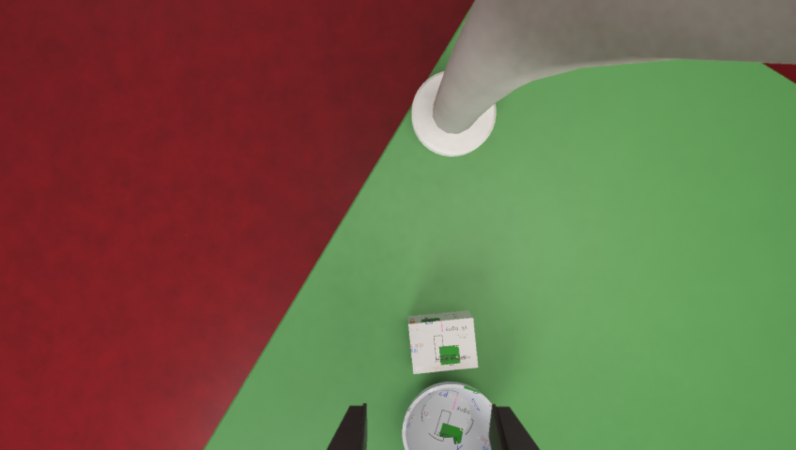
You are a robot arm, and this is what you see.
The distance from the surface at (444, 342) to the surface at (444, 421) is 10.3 cm.
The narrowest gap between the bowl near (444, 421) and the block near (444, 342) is 1.1 cm.
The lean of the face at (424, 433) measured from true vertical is 38°.
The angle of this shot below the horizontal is 88°.
